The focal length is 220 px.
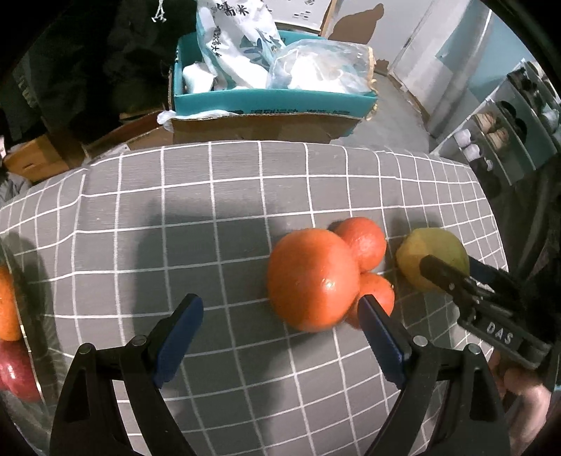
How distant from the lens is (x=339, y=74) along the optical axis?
0.984ft

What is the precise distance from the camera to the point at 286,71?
283 mm

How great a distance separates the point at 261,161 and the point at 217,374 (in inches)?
6.67

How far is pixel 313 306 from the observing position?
108 mm

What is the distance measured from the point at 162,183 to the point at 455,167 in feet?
1.346

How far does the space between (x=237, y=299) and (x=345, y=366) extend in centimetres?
11.0

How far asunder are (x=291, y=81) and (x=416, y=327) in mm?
390

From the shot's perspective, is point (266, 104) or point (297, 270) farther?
point (266, 104)

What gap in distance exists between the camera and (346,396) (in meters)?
0.145

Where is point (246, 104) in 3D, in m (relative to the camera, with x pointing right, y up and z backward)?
(-0.047, 0.190, -0.264)

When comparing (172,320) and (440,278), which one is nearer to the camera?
(172,320)

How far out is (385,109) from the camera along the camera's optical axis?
0.975 meters

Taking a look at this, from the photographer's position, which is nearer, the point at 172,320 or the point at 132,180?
the point at 172,320

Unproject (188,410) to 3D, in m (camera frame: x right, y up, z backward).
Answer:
(-0.066, -0.127, -0.108)

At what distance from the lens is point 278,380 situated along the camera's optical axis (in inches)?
5.47

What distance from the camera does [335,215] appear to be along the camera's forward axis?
19.0 cm

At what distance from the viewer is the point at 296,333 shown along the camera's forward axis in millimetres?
156

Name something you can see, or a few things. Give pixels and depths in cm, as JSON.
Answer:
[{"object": "large orange", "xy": [312, 279], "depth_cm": 10.9}]
